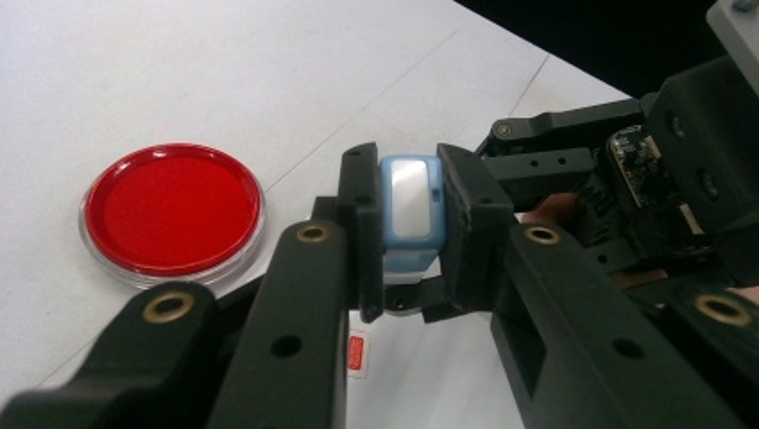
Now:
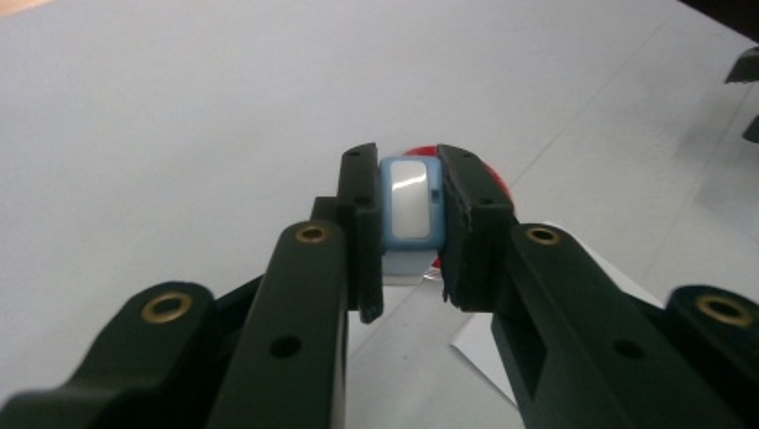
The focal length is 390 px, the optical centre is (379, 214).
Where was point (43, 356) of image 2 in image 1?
out of view
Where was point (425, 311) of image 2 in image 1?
hidden
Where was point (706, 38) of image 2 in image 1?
[495, 43]
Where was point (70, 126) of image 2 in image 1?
out of view
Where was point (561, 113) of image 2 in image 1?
[345, 108]
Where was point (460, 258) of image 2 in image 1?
on the gripper
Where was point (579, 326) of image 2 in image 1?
on the gripper
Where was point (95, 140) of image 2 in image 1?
out of view
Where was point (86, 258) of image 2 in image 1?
out of view
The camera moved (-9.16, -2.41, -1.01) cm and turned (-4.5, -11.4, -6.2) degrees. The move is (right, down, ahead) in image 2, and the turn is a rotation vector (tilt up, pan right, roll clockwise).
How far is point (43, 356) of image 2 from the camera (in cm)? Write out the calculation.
In image 1: out of view, so can't triangulate
Estimated depth ≈ 15.6 cm
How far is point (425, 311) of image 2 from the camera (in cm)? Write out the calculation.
In image 1: hidden, so can't triangulate
Estimated depth ≈ 19.2 cm
